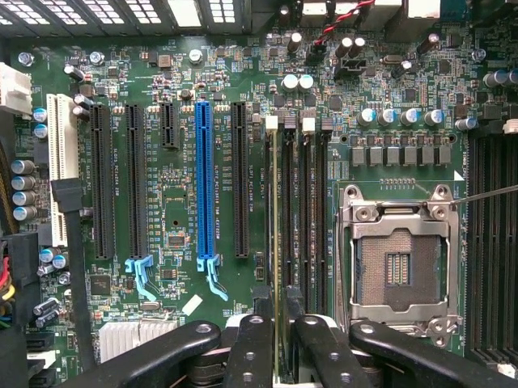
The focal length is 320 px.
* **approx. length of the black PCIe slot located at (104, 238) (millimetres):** 90
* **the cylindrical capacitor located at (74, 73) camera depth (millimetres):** 181
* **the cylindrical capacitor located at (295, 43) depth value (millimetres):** 181
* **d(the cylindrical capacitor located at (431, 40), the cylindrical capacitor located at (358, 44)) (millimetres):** 42
